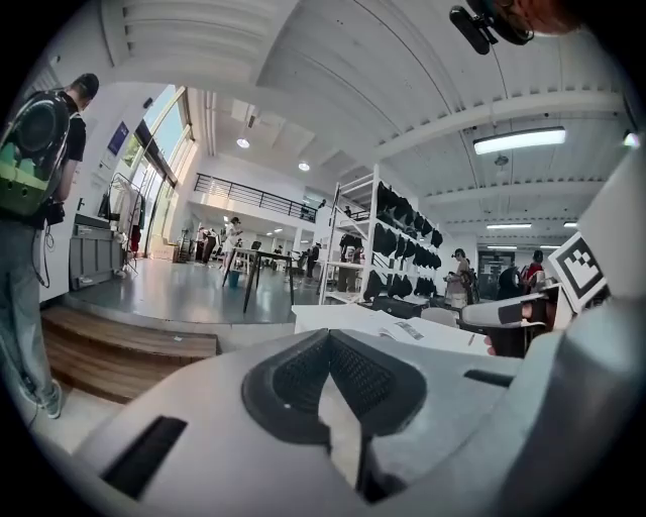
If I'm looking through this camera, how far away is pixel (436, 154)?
Estimated at 180.4 cm.
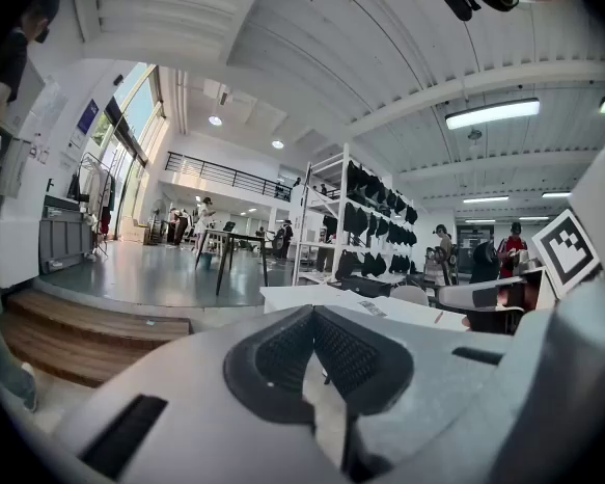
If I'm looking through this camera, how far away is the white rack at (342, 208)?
Estimated at 127.7 cm.
